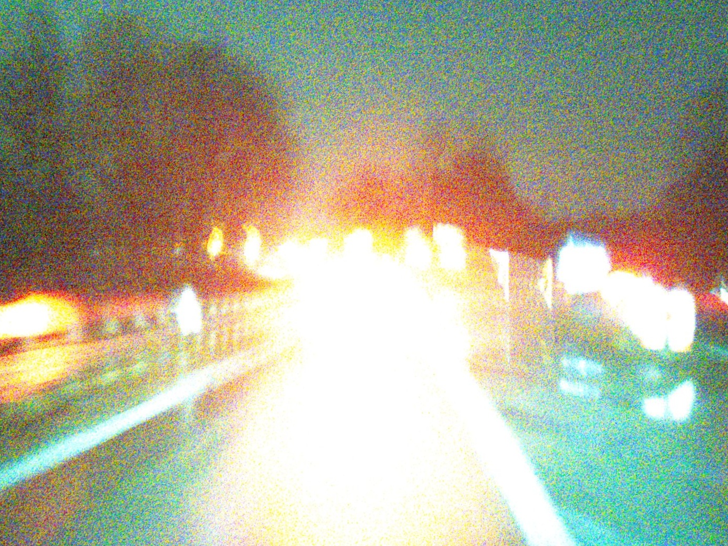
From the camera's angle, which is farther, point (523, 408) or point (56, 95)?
point (56, 95)

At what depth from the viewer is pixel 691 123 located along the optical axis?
17747 mm

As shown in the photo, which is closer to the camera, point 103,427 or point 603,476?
point 603,476

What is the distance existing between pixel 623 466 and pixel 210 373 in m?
8.62

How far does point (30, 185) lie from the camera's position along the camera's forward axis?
38338 millimetres

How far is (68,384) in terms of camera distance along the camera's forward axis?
36.3 ft

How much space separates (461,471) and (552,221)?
26509mm

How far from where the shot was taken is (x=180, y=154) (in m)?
30.5

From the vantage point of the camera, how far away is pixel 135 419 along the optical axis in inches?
383

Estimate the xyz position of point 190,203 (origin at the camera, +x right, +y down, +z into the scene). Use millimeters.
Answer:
(-6120, -2361, 30522)

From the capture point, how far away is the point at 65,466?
7386 millimetres

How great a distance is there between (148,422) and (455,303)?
53.5 metres

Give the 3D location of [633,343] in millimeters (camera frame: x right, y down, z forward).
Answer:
(6601, 1654, 20461)

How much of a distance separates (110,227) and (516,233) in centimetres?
1522

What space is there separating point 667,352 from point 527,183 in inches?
607

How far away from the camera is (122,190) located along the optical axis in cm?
2905

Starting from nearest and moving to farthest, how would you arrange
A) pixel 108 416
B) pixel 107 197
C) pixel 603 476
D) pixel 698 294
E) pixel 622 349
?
pixel 603 476, pixel 108 416, pixel 698 294, pixel 622 349, pixel 107 197

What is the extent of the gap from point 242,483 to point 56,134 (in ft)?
91.2

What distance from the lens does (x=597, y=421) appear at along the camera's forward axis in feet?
30.1

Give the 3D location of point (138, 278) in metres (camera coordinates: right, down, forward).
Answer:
(-8.41, 0.19, 32.31)

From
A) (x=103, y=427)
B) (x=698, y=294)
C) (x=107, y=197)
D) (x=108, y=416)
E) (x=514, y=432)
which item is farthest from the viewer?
(x=107, y=197)

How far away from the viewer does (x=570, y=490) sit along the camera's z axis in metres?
6.35

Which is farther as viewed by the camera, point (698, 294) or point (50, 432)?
point (698, 294)
